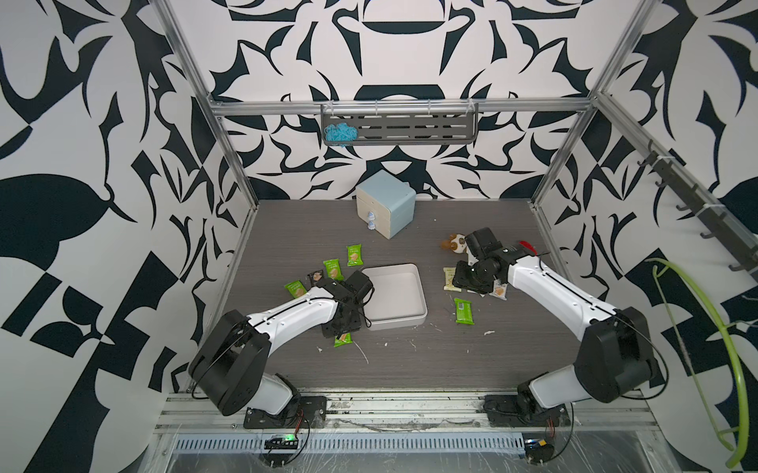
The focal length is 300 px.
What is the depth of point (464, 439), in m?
0.720
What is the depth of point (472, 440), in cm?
71.8
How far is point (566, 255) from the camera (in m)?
1.103
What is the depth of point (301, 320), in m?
0.523
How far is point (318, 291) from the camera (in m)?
0.615
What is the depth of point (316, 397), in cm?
77.5
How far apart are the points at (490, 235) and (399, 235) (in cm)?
44.7
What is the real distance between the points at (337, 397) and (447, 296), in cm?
43.6
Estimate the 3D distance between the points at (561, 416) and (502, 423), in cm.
14.9
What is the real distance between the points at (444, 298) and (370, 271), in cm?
25.4
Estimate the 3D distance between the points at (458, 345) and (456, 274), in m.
0.235
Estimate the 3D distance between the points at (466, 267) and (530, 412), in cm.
34.9
